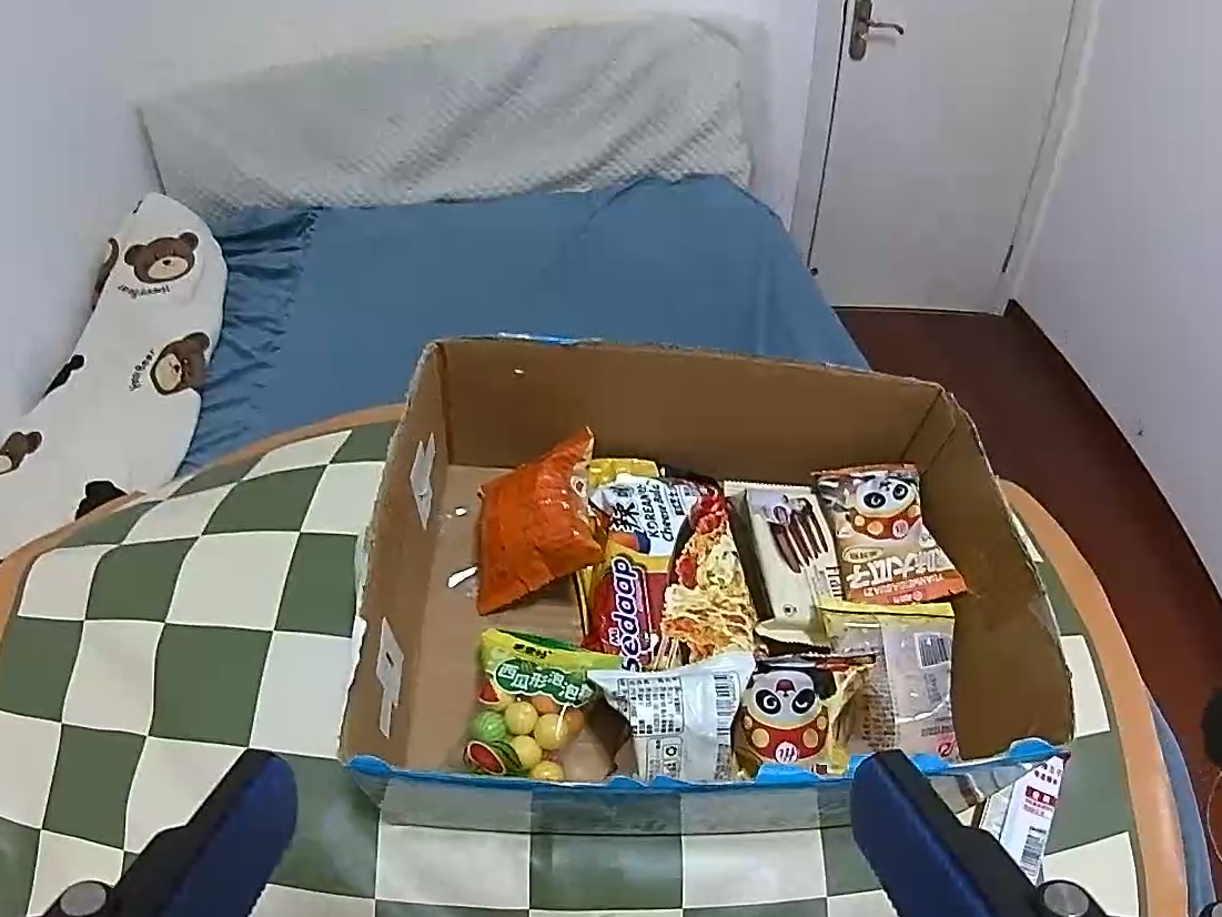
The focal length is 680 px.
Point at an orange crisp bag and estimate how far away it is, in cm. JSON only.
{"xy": [538, 530], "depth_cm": 36.3}
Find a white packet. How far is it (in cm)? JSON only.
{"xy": [677, 707], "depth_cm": 31.0}
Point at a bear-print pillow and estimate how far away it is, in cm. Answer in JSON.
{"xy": [122, 380], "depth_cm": 100.3}
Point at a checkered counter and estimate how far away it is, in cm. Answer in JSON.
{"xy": [144, 602], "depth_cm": 38.1}
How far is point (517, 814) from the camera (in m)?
0.284
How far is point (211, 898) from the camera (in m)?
0.072
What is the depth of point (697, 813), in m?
0.279
